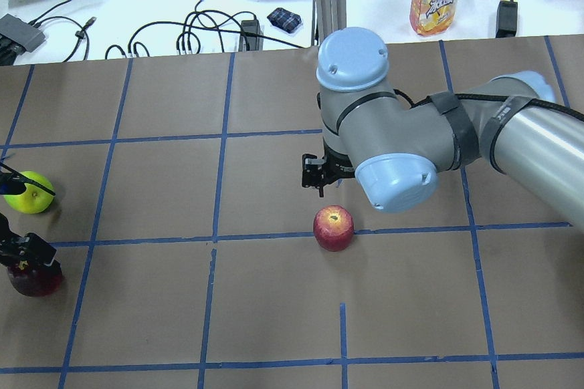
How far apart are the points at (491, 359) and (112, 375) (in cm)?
64.0
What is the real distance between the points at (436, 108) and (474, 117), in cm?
4.0
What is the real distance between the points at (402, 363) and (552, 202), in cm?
44.9
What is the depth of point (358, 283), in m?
0.84
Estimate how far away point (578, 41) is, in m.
1.05
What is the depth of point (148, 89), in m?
1.05
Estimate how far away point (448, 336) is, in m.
0.80
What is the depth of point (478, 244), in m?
0.86
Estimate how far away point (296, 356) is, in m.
0.79
